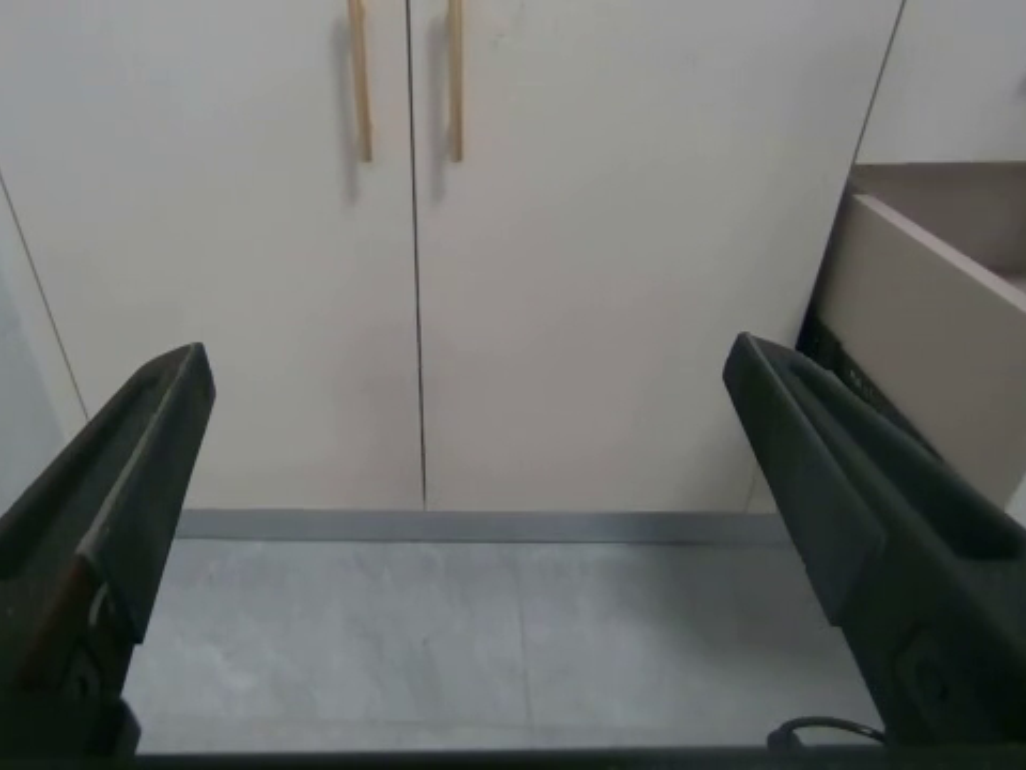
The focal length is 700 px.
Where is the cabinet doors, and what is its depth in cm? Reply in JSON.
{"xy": [597, 236], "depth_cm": 69.4}
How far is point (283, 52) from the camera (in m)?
0.60
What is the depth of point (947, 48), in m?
0.59
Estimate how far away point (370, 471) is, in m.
0.90
